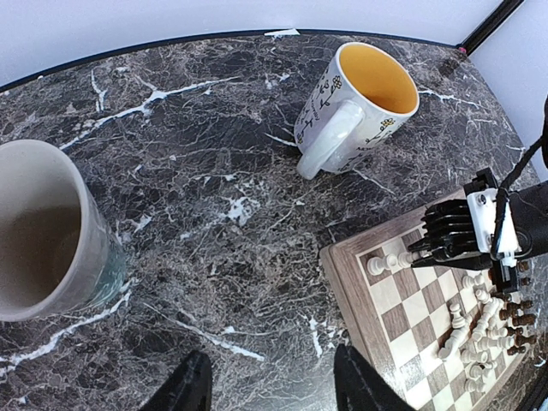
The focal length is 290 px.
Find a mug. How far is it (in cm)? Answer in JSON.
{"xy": [347, 110], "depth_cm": 21.5}
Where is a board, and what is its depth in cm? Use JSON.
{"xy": [396, 316], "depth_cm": 25.8}
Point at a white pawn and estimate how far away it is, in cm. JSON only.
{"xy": [378, 265], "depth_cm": 25.8}
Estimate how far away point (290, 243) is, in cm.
28.3
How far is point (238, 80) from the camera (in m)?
0.336
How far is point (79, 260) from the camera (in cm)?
11.0
